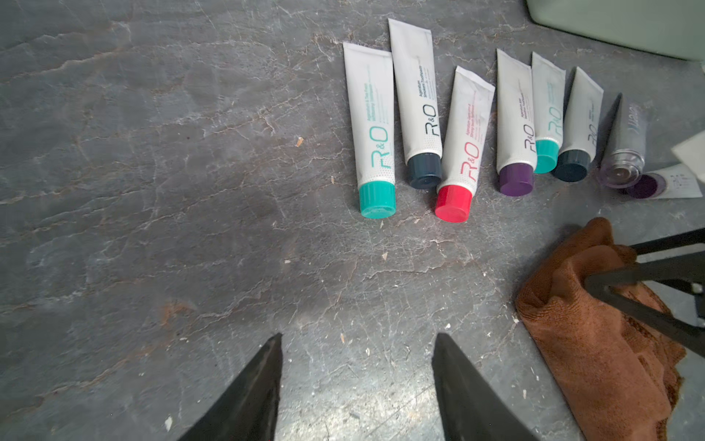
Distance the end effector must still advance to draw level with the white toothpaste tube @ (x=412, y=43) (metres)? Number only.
0.227
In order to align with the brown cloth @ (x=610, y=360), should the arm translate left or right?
right
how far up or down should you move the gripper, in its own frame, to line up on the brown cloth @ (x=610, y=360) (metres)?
down 0.111
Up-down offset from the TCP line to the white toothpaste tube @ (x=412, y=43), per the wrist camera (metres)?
up 0.120
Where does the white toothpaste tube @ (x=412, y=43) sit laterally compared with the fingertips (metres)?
right 0.058
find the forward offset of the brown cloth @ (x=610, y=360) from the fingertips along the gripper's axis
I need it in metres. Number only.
0.072
